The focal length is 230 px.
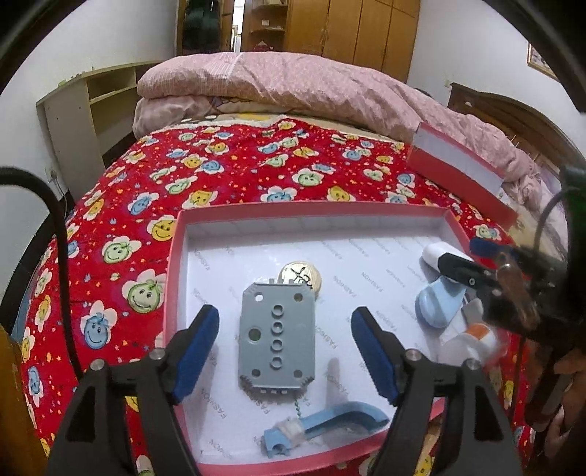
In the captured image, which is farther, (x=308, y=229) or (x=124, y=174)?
(x=124, y=174)

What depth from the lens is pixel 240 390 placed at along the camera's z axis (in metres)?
0.12

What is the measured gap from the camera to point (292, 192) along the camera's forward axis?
245 millimetres

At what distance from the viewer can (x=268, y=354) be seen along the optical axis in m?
0.12

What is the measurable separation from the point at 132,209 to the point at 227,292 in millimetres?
156

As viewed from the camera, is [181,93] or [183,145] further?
[181,93]

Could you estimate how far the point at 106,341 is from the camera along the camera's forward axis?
0.12 m

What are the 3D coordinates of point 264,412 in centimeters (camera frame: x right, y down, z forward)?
(-1.2, 10.0, 11.1)

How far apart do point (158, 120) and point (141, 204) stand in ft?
1.62

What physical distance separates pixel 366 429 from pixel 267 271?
0.14 meters

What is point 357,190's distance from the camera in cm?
26.5

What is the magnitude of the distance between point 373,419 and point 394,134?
71.5 cm

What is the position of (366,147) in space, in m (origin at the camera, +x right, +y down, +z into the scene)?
(0.176, -0.218, 0.415)

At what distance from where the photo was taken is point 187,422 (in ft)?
0.31

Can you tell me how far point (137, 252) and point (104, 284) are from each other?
0.138 ft

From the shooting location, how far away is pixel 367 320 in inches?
3.89

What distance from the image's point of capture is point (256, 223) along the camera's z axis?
0.18 m

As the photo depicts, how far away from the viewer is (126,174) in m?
0.26

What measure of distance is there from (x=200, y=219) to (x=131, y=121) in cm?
203.1

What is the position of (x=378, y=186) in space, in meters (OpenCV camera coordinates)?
(0.133, -0.090, 0.286)

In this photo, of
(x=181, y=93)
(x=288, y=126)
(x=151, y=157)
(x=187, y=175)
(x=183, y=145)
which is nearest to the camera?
(x=187, y=175)

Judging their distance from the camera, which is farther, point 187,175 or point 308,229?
point 187,175

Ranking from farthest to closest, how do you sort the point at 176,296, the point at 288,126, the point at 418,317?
the point at 288,126
the point at 418,317
the point at 176,296
